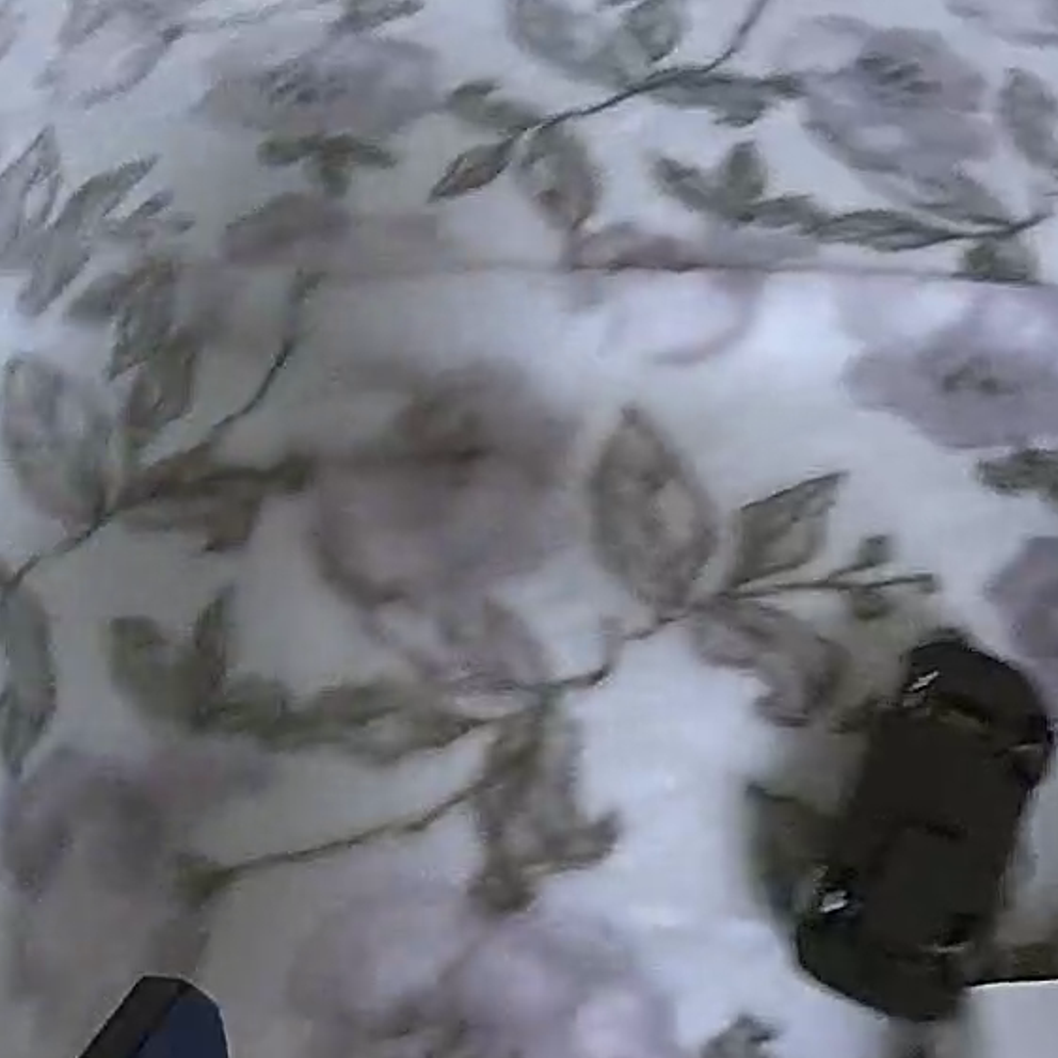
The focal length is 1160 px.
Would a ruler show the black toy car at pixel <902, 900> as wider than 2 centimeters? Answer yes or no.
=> Yes.
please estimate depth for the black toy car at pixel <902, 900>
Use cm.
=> 19.6 centimeters.
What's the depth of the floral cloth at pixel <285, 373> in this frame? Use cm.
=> 25.3 centimeters.
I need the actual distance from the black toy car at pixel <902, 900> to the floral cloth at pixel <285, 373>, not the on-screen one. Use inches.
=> 7.0 inches.
